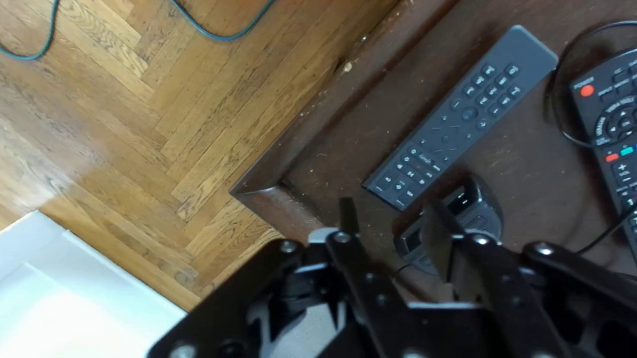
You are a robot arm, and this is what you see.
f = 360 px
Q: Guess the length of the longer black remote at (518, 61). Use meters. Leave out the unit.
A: 0.171
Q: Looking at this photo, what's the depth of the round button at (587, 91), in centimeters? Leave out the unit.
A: 27.1
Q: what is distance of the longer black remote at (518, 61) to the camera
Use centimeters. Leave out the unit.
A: 26.6
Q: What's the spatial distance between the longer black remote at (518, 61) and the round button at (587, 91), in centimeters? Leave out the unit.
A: 5.8
